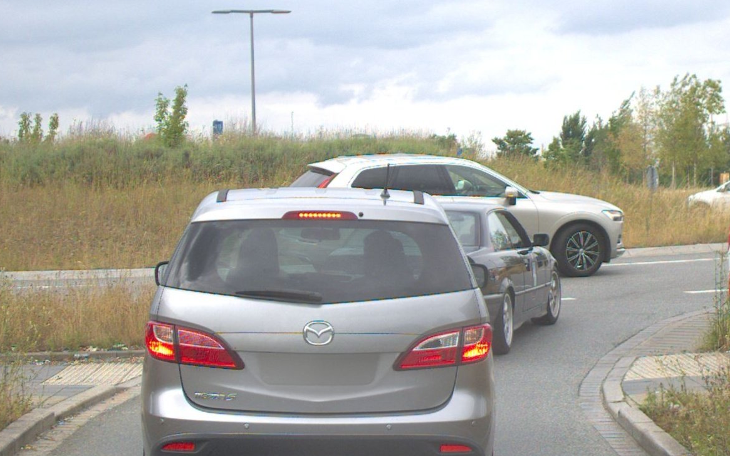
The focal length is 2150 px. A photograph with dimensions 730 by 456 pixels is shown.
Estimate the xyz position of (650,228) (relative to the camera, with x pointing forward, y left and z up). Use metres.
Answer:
(34.78, -4.63, -0.02)

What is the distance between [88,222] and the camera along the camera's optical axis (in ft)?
114

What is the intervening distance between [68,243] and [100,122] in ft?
36.6

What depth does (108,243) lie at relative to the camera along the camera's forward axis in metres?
32.8

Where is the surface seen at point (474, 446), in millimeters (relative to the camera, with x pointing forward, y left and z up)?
(9915, -503, -1003)

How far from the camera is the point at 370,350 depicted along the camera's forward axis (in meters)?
9.86

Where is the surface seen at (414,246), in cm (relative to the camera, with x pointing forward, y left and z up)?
(992, -23, -8)

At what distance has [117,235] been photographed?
3385 cm

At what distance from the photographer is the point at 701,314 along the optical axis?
75.7ft

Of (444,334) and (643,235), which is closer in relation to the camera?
(444,334)

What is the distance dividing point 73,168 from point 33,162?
100cm

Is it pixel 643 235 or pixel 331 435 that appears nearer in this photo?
pixel 331 435

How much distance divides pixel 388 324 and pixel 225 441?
0.92m

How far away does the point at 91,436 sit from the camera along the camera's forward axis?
1391cm

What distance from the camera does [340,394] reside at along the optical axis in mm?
9989

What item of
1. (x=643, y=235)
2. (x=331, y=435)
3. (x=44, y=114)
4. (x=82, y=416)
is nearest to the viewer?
(x=331, y=435)

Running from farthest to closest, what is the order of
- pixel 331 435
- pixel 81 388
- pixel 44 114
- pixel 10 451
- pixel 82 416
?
pixel 44 114 → pixel 81 388 → pixel 82 416 → pixel 10 451 → pixel 331 435

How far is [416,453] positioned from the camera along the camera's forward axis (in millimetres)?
9794

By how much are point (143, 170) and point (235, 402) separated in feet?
93.2

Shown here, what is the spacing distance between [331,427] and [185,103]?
105 feet

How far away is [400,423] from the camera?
9895 mm

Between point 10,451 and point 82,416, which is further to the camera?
point 82,416

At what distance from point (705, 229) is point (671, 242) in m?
1.95
